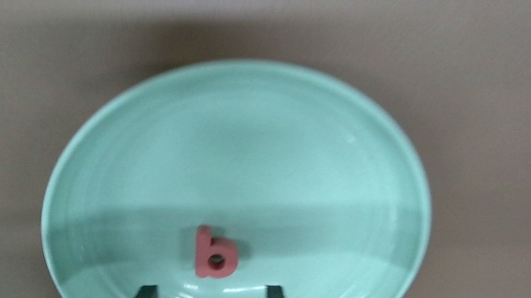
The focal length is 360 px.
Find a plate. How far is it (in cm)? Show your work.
Location: (269, 153)
Endpoints: (53, 279), (415, 152)
Size in pixels = sqrt((415 - 53)^2 + (279 - 152)^2) = 384 px
Actual size ≈ 19.2 cm
Depth = focal length * actual size / size in pixels = 360 * 19.2 / 384 = 18.0 cm
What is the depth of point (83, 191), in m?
0.182
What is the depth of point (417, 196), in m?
0.182
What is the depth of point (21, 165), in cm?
19.0
